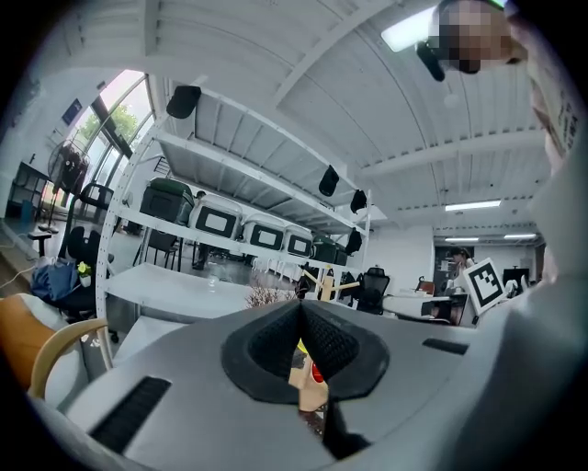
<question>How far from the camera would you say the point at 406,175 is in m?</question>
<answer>Roughly 2.126 m</answer>
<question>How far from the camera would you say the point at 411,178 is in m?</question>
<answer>Roughly 2.161 m</answer>
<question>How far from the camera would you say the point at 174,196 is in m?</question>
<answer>Roughly 0.620 m</answer>
